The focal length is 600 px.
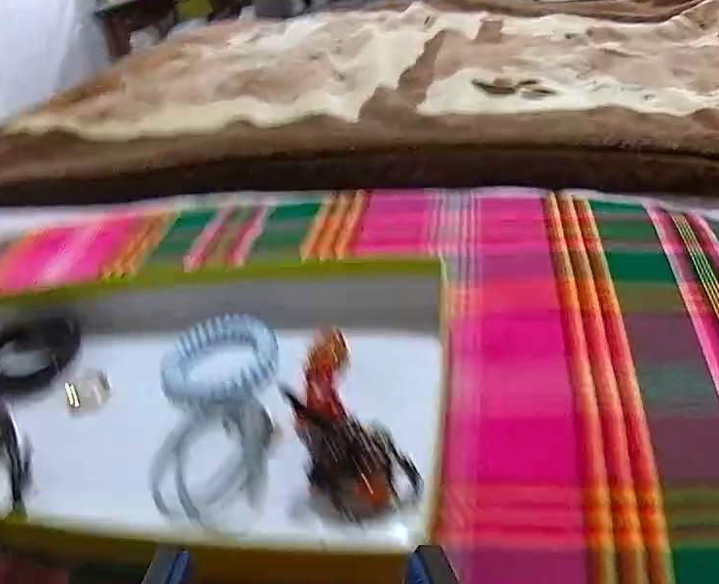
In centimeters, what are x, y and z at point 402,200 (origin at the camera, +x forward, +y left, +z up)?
(38.9, -2.9, 6.0)

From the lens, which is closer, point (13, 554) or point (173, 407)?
point (13, 554)

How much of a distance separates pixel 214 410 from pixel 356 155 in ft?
1.10

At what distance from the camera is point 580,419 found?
0.713 ft

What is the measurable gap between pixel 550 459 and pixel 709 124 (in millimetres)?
604

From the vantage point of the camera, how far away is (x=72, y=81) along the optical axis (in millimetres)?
2073

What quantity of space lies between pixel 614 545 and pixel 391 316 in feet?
0.48

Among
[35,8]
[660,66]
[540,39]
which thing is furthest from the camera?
[35,8]

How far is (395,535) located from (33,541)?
0.433 ft

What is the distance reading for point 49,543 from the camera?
0.18m

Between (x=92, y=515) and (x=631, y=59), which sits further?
(x=631, y=59)

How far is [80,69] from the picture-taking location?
211.6cm

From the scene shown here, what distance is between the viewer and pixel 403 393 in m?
0.24

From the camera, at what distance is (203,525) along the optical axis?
0.646 feet

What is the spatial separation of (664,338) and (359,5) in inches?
75.92

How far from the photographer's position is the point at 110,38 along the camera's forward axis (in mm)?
2274

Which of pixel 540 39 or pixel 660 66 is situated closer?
pixel 660 66

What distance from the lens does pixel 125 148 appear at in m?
0.77

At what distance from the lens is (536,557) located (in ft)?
0.56

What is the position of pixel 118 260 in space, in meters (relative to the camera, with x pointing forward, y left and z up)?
(0.384, 0.161, 0.026)

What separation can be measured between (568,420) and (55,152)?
78.4cm

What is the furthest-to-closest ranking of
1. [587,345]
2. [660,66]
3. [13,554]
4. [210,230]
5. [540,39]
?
[540,39] > [660,66] > [210,230] > [587,345] > [13,554]

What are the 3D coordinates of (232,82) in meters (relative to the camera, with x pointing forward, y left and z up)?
(0.996, 0.211, 0.376)
